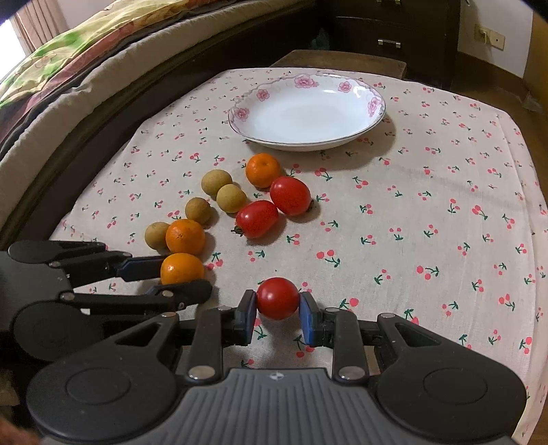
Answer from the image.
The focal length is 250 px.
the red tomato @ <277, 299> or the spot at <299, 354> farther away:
the spot at <299, 354>
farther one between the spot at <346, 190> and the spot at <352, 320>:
the spot at <346, 190>
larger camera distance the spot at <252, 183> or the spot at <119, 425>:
the spot at <252, 183>
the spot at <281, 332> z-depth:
17.1 cm
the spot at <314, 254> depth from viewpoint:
20.0 cm
